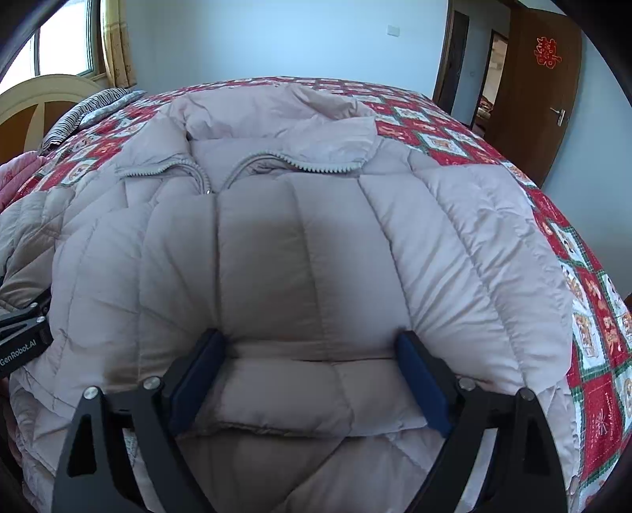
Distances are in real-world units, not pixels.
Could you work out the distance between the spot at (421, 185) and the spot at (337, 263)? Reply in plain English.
Around 8.8 centimeters.
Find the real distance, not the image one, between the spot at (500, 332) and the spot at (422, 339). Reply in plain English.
About 3.9 centimeters apart.
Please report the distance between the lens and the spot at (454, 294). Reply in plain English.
The depth is 9.4 centimeters.
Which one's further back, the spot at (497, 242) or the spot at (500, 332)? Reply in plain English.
The spot at (497, 242) is the more distant one.
